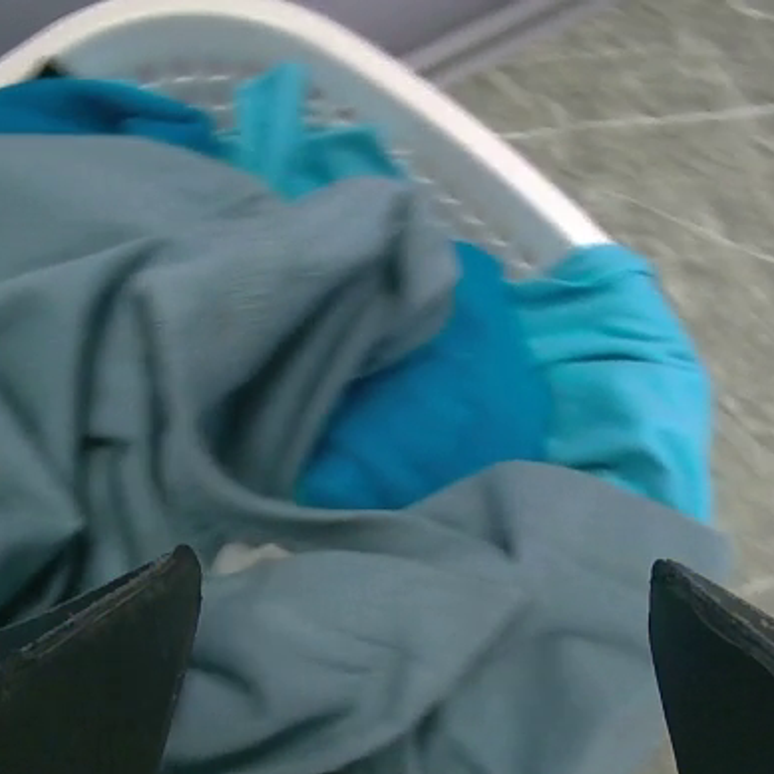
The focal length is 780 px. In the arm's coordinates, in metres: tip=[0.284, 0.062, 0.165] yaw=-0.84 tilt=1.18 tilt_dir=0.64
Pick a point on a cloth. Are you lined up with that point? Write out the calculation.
Cloth: at (82, 379)
Going straight down, the gripper lands at: (389, 602)
Offset right in the image ≈ -0.075 m
Offset up in the image ≈ 0.047 m
Image right, in the arm's axes = (cos(yaw), sin(yaw)) = (cos(-0.84), sin(-0.84)) = (0.667, -0.745)
Image up, in the arm's axes = (-sin(yaw), cos(yaw)) = (0.745, 0.667)
Move = offset right × image right + offset up × image up = -0.075 × (0.667, -0.745) + 0.047 × (0.745, 0.667) = (-0.015, 0.087) m
New position = tip + move = (0.284, 0.062) + (-0.015, 0.087) = (0.269, 0.149) m
Length of the move = √((-0.015)² + 0.087²) = 0.088 m
Lined up (within 0.02 m)? 0.088 ≥ 0.02, so no
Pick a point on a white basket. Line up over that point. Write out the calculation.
White basket: at (192, 50)
Going straight down, the gripper lands at: (389, 602)
Offset right in the image ≈ -0.070 m
Offset up in the image ≈ 0.187 m
Image right, in the arm's axes = (cos(yaw), sin(yaw)) = (cos(-0.84), sin(-0.84)) = (0.667, -0.745)
Image up, in the arm's axes = (-sin(yaw), cos(yaw)) = (0.745, 0.667)
Move = offset right × image right + offset up × image up = -0.070 × (0.667, -0.745) + 0.187 × (0.745, 0.667) = (0.093, 0.177) m
New position = tip + move = (0.284, 0.062) + (0.093, 0.177) = (0.377, 0.239) m
Length of the move = √(0.093² + 0.177²) = 0.200 m
Lined up before moving (within 0.02 m)? 0.200 ≥ 0.02, so no
